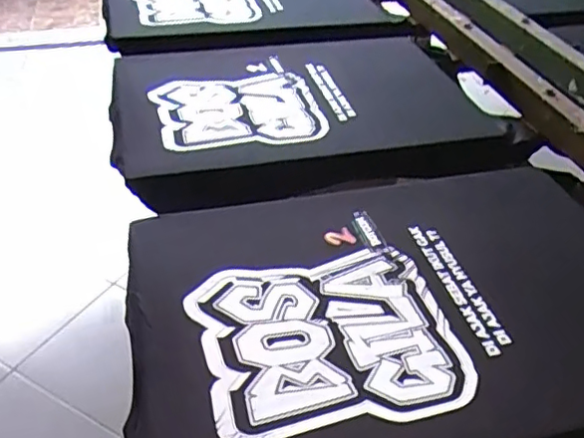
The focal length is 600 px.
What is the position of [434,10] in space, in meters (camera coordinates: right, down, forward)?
(0.297, -0.437, 1.255)

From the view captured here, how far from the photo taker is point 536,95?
975mm

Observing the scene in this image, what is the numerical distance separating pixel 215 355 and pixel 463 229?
364 mm

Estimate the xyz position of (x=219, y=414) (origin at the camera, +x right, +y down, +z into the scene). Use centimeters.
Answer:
(-6.6, 18.0, 55.0)

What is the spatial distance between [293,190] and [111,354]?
0.97 metres

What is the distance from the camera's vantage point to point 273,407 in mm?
560

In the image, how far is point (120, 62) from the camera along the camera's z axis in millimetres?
1100

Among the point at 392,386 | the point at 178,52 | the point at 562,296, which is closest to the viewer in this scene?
the point at 392,386

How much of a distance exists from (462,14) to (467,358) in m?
0.84

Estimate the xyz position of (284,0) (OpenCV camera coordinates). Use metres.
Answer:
(-0.016, -0.472, 1.293)

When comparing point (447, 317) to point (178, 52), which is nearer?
point (447, 317)

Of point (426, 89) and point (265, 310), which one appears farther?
point (426, 89)

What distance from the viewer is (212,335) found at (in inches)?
24.47

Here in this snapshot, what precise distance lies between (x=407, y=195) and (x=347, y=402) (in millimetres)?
324

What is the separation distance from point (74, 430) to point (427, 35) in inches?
51.43

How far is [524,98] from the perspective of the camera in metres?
1.02

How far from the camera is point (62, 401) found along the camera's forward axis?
5.234 ft

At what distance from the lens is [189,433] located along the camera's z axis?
0.54m

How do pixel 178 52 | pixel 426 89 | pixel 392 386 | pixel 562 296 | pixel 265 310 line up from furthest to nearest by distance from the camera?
1. pixel 426 89
2. pixel 178 52
3. pixel 562 296
4. pixel 265 310
5. pixel 392 386

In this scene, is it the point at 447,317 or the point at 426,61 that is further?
the point at 426,61

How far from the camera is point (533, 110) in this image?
3.255ft

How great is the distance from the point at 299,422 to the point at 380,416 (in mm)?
76

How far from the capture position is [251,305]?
0.66m
